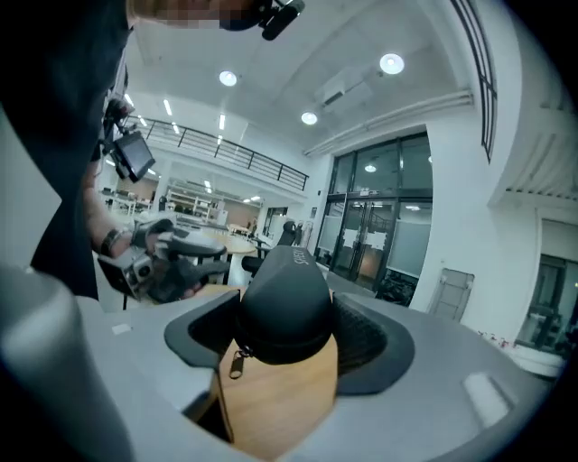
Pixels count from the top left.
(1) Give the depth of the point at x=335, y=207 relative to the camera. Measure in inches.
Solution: 166.8in.
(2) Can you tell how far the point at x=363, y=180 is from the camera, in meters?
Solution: 3.521m.
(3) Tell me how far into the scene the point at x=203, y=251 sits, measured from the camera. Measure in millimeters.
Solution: 139mm.
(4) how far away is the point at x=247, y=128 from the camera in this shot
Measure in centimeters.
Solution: 397.7cm.
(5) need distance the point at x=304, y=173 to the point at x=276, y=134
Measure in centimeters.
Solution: 182.3cm.
